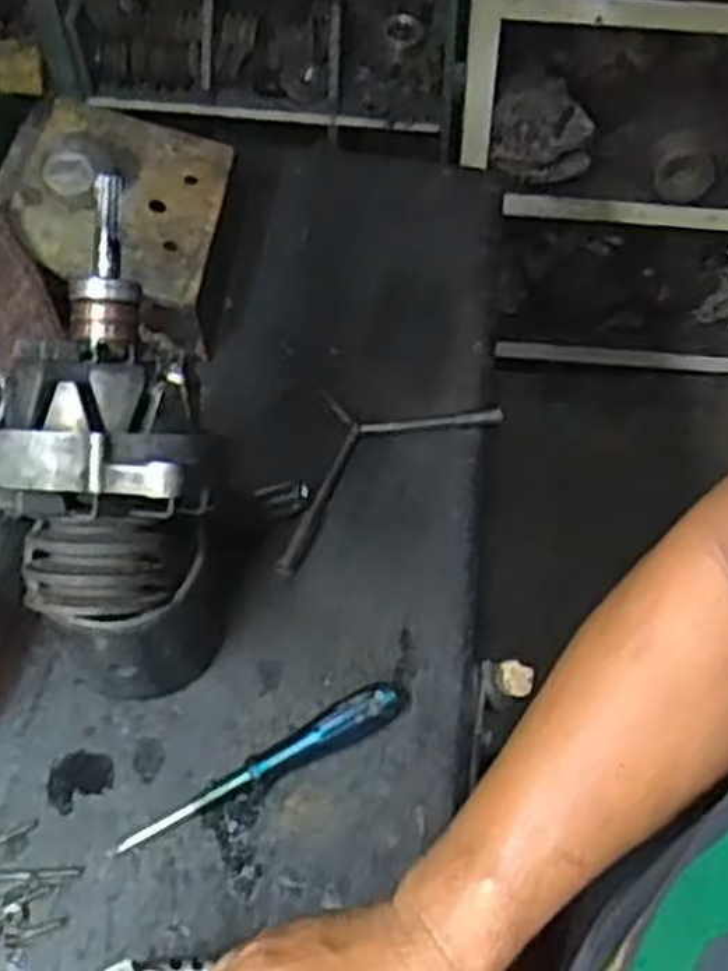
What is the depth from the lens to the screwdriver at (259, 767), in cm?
67.3
